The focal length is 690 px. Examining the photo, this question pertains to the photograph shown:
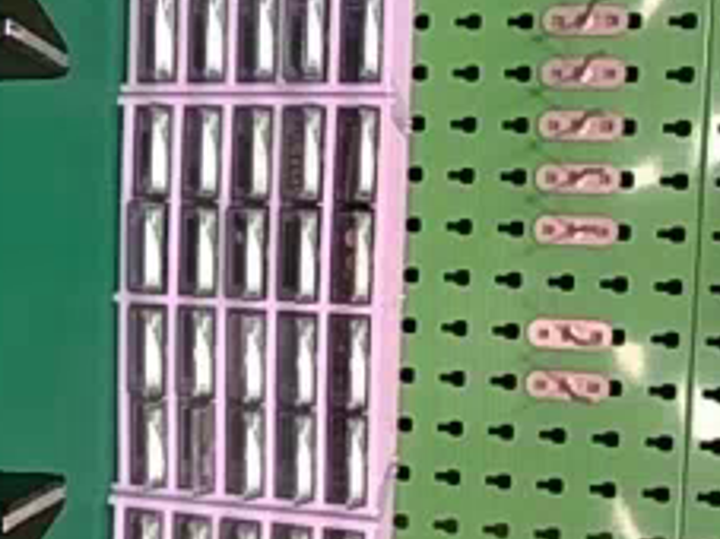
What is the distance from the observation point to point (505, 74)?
662 mm

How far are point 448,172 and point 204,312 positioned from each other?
0.275 m

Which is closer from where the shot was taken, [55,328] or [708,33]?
[55,328]

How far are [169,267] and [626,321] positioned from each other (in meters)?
0.419

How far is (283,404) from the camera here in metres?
0.549

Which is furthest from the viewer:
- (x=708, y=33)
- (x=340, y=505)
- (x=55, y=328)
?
(x=708, y=33)

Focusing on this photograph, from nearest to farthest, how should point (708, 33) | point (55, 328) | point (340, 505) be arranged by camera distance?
point (55, 328)
point (340, 505)
point (708, 33)

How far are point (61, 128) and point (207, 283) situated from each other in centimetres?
15.6

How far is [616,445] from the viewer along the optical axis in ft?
2.154

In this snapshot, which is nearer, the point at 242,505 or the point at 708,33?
the point at 242,505

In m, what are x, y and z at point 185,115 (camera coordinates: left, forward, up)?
(0.140, 0.553, 0.123)

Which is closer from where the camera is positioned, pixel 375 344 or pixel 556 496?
pixel 375 344

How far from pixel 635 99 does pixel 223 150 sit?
0.384 m

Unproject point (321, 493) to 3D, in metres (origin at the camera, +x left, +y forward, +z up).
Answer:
(0.030, 0.545, -0.179)

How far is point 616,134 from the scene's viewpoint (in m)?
0.640

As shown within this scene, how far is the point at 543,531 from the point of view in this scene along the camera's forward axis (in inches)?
26.28

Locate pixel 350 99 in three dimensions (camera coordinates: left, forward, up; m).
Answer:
(0.007, 0.528, 0.130)

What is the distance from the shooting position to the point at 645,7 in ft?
2.083

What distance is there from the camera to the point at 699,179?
2.067 ft

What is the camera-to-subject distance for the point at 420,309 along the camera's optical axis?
67.7cm

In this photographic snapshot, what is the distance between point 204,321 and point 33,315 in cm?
12.7

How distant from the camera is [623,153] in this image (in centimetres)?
64.1

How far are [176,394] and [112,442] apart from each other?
0.072 meters
